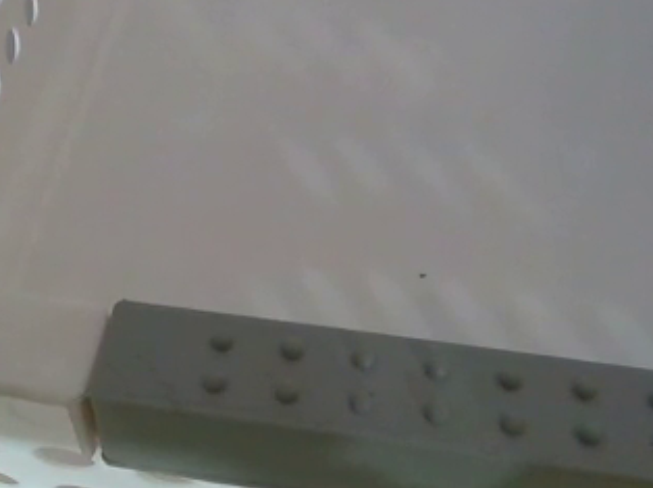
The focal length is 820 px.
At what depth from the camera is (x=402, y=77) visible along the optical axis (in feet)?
0.739

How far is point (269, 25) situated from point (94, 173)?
0.074 metres

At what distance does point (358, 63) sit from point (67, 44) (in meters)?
0.080

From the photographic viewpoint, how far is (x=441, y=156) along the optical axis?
20.8cm

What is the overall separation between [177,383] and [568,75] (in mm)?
187

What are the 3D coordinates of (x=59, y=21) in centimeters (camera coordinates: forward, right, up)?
(21.7, -7.3, 6.1)

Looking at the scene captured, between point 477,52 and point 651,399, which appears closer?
point 651,399

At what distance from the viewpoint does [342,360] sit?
0.242 feet

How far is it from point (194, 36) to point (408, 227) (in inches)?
3.39

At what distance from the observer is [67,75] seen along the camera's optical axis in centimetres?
21.1

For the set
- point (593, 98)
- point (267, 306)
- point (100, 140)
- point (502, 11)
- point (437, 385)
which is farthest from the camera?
point (502, 11)

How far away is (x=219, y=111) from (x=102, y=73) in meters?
0.035

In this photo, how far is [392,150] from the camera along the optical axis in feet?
0.679

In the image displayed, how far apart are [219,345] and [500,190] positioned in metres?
0.140

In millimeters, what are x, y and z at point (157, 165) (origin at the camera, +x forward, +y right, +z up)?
(195, -41, 19)

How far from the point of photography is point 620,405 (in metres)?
0.076

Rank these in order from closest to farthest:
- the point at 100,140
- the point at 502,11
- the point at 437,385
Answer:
the point at 437,385, the point at 100,140, the point at 502,11

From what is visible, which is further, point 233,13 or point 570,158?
point 233,13

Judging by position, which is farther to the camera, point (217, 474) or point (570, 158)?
point (570, 158)

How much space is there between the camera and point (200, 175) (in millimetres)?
195

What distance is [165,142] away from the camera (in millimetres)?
201

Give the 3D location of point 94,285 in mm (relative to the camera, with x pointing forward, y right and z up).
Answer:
(171, -50, -9)

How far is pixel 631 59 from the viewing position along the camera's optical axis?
239 millimetres
